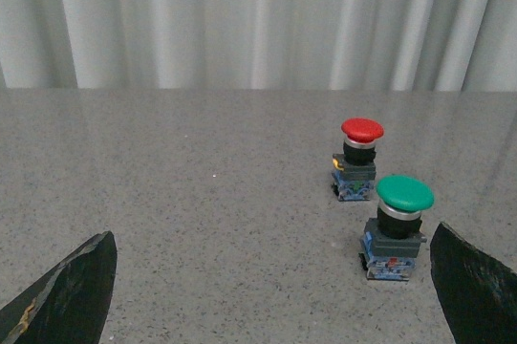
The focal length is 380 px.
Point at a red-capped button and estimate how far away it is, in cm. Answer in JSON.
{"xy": [360, 130], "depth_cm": 34.4}
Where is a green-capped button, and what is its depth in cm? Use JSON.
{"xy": [405, 193], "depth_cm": 26.2}
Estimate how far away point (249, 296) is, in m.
0.27
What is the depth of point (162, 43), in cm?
62.3
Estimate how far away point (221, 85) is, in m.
0.68
